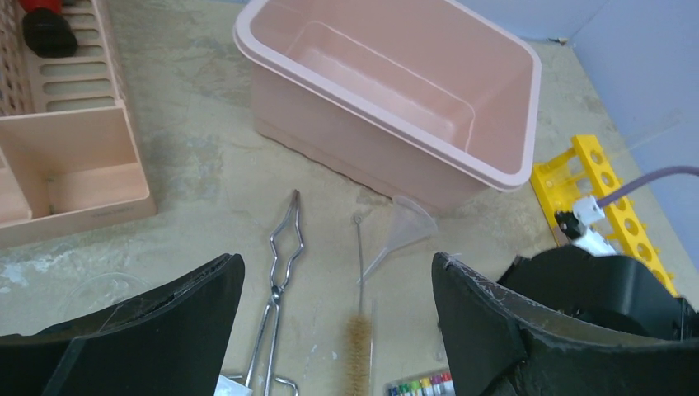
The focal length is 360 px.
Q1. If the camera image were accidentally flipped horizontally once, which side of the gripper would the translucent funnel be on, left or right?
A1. left

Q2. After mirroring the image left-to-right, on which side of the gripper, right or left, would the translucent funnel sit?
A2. left

